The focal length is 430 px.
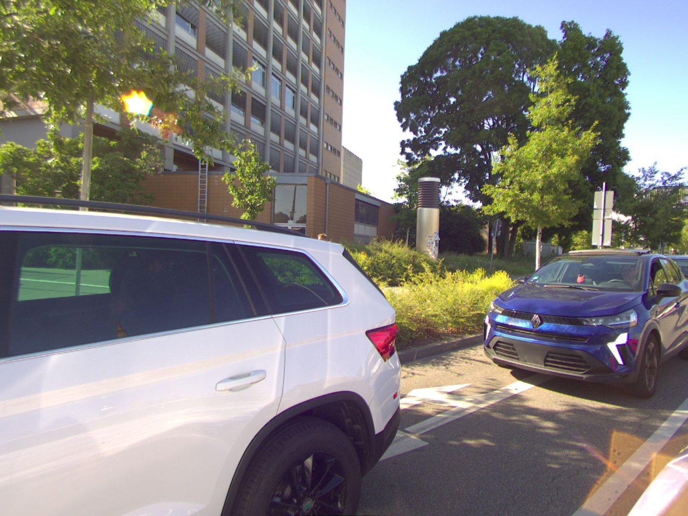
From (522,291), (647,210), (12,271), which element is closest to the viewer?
(12,271)

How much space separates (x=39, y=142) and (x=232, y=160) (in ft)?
31.7

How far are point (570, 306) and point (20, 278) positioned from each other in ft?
15.7

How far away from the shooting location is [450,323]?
309 inches

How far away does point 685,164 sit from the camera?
27.3 m

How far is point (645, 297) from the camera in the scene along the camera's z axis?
4924 mm

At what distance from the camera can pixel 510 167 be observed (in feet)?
37.1

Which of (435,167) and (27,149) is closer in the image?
(27,149)

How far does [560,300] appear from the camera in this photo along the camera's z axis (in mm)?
4785

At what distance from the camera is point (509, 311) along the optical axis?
5.00m

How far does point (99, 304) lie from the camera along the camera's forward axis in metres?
2.75

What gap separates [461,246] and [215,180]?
87.6ft

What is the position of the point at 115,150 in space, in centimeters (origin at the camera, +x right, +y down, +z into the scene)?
(-1090, -493, 2020)

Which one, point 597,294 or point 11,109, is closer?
point 11,109

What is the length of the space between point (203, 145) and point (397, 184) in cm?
1923

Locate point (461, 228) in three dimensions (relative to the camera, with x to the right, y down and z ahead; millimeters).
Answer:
(11320, -2794, 41186)

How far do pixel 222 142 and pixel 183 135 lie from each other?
1.59 feet

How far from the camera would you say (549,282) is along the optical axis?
18.4 feet

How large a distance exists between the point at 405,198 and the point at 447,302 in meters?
15.4

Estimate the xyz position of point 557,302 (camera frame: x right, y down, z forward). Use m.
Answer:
(2.37, 0.48, 4.77)

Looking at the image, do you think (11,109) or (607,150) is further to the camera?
(607,150)

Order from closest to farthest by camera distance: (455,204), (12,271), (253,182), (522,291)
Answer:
(12,271) → (522,291) → (253,182) → (455,204)

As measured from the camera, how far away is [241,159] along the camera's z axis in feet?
55.1
